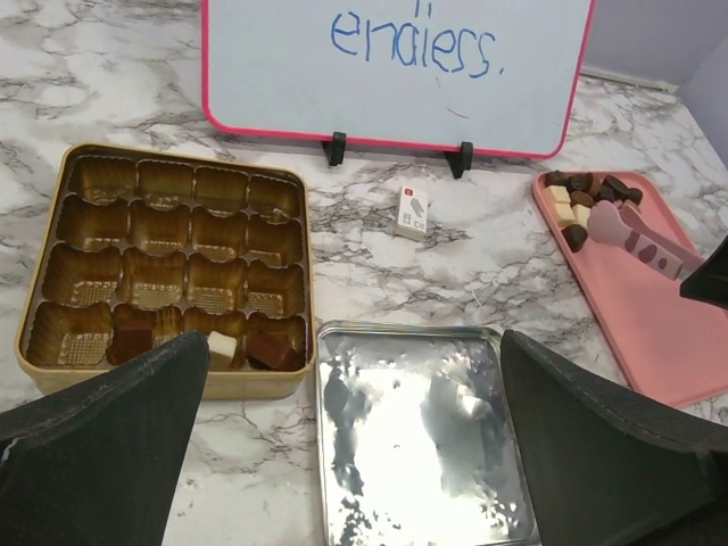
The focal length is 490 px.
depth of point column 532, row 220 (inches): 22.7
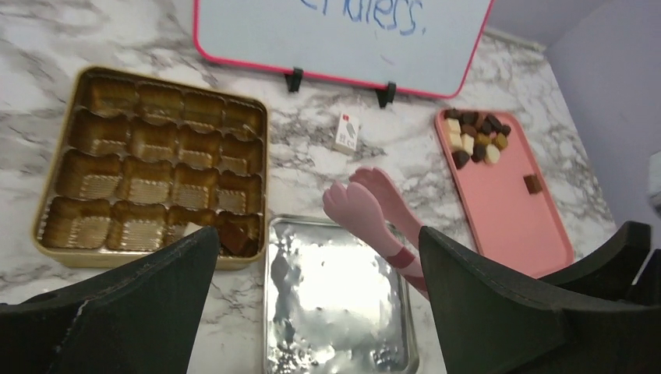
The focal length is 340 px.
depth of point column 327, row 142 (inches): 18.4
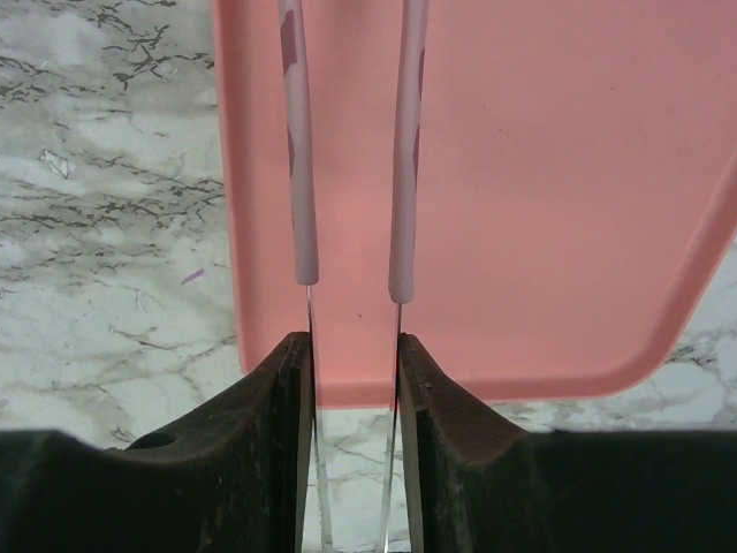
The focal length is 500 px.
depth of point column 559, row 419 (inches): 12.0
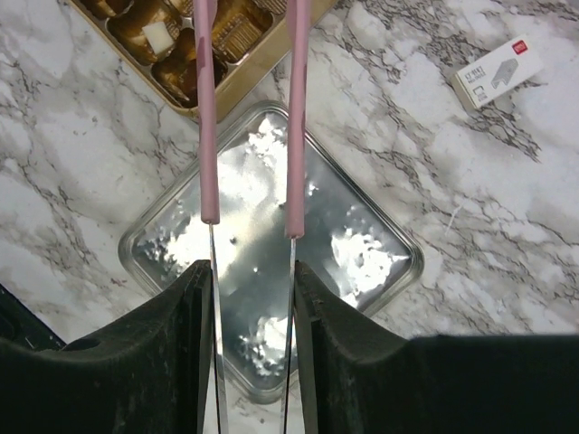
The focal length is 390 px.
depth of point column 176, row 178 (inches): 12.6
